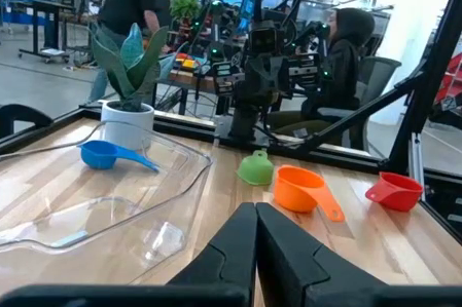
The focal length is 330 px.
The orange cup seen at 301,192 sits 51.3 cm from the camera.
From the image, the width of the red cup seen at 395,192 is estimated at 8.1 cm.
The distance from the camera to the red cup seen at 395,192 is 58.5 cm.
